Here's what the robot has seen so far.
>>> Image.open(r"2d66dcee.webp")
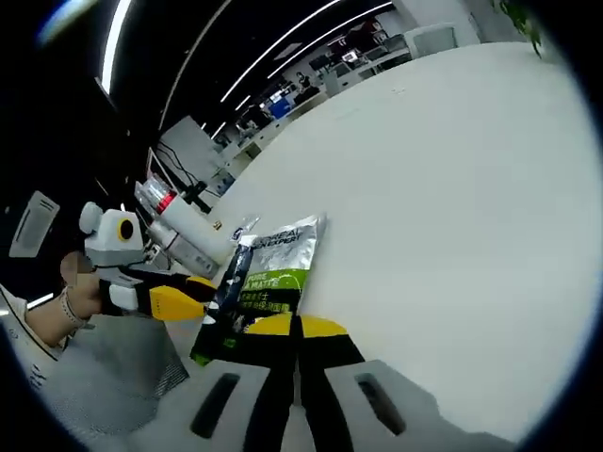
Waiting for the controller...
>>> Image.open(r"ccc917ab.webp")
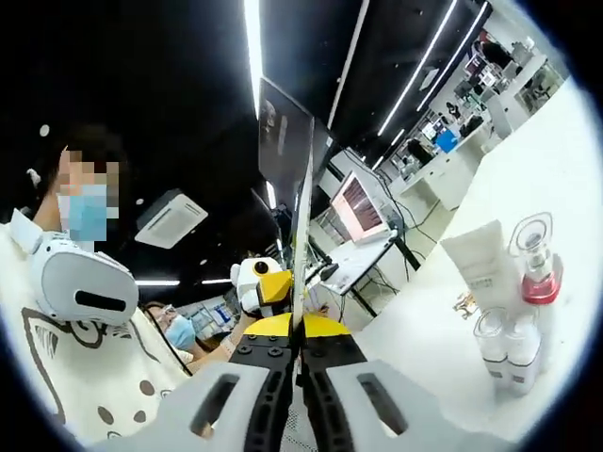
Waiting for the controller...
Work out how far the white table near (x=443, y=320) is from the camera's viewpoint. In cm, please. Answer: It's roughly 25.2 centimeters from the lens.
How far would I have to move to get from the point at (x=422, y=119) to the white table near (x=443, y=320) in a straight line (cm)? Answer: About 618.6 centimeters.
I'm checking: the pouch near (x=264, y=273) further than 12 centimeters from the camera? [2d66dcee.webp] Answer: Yes
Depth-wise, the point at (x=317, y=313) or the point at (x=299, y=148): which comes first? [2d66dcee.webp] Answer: It's the point at (x=317, y=313).
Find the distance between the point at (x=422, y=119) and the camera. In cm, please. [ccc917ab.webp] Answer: Approximately 432.0 centimeters.
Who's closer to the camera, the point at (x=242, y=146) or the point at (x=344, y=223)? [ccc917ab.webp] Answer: It's the point at (x=344, y=223).
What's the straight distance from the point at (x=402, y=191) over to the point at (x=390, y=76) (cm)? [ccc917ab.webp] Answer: Estimated: 253.8 centimeters.
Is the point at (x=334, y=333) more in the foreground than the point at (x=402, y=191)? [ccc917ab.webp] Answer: Yes
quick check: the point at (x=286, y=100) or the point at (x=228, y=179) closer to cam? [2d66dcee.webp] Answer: The point at (x=286, y=100) is closer.
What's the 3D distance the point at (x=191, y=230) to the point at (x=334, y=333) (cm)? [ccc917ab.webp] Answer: 353.3 centimeters or so.
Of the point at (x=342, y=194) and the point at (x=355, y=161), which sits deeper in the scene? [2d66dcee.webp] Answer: I'd go with the point at (x=355, y=161).
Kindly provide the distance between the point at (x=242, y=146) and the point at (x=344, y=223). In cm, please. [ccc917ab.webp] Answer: Around 216.6 centimeters, point to point.
